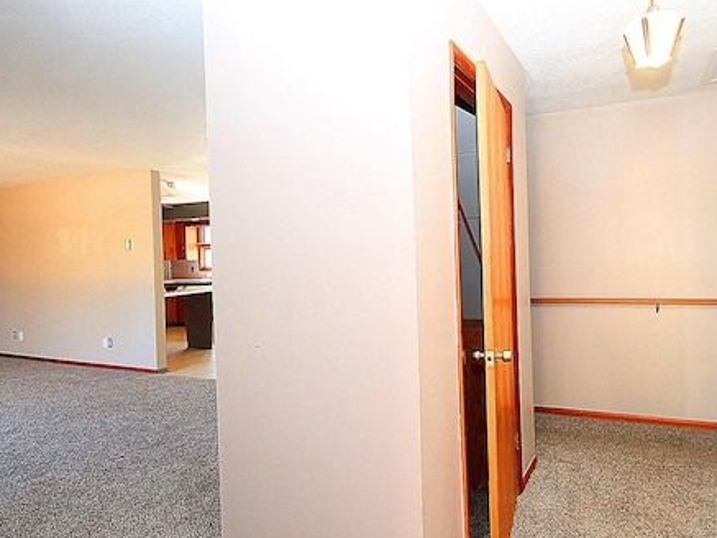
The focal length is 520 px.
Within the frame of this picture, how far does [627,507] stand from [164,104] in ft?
12.3

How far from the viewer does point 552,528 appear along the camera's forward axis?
2347 mm

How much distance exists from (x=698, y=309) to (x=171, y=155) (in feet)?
16.2

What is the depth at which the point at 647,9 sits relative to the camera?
88.9 inches

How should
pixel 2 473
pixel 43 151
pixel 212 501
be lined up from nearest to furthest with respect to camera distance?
1. pixel 212 501
2. pixel 2 473
3. pixel 43 151

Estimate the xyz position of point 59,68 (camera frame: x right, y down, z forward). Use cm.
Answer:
(-163, -111, 304)

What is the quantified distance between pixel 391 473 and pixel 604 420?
2.74 m

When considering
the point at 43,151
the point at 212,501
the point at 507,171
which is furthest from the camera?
the point at 43,151

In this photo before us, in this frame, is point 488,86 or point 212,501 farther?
point 212,501

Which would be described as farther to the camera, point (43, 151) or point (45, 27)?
point (43, 151)

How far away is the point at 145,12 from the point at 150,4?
0.29 feet

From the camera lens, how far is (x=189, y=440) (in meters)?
3.92

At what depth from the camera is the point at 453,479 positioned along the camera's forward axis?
1.89 m

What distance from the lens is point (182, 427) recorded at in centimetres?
424

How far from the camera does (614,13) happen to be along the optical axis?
7.65 feet

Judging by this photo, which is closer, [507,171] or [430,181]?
[430,181]

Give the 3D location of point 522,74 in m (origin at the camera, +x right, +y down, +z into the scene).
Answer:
(0.98, -1.16, 3.00)

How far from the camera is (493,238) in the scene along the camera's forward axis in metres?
1.97

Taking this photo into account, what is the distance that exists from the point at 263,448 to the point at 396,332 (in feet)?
2.23

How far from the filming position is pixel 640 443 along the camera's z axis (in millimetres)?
3251

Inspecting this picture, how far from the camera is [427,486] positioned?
164cm

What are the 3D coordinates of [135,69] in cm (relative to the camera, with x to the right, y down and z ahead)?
(-125, -113, 307)

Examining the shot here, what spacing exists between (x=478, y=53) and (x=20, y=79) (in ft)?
8.78
